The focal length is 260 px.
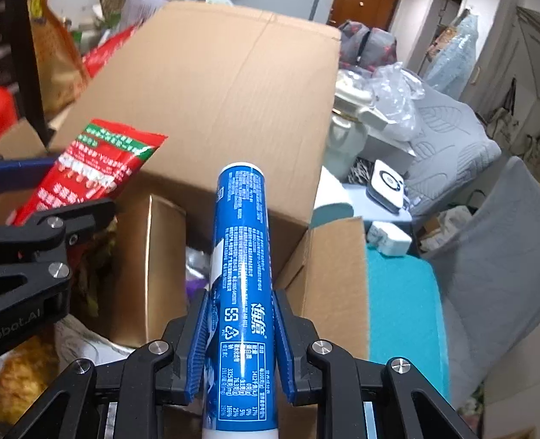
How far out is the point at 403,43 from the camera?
2.285 m

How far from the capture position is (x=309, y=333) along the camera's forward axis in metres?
0.089

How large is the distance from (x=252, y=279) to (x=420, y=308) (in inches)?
10.41

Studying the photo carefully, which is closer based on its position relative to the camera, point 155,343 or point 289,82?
point 155,343

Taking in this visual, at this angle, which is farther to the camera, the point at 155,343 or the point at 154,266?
the point at 154,266

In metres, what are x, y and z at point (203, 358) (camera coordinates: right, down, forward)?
(-0.024, 0.053, 0.087)

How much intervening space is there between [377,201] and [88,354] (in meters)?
0.368

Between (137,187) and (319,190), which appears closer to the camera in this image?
(137,187)

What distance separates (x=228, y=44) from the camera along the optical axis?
223 mm

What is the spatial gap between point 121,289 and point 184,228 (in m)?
0.066

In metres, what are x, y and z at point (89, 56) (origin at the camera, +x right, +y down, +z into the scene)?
(-0.283, -0.274, 0.296)

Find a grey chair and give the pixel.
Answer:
(502,250)

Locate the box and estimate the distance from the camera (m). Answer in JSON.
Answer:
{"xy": [228, 97], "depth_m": 0.203}

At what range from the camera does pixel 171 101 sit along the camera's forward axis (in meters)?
0.194

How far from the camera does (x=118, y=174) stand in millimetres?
125

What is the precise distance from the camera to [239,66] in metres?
0.215

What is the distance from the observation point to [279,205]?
186mm

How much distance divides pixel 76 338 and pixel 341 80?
1.190 ft

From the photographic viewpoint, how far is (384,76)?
42.8cm

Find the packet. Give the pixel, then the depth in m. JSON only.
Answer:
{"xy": [91, 166], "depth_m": 0.122}
